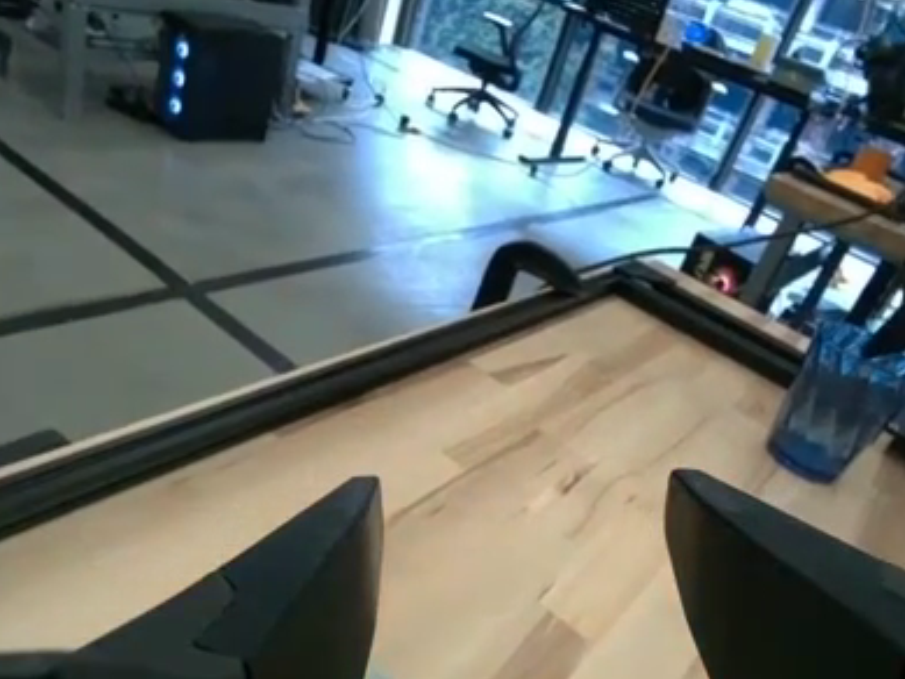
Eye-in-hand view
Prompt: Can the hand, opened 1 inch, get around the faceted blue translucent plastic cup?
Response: no

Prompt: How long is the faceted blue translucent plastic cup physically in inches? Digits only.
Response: 4.3

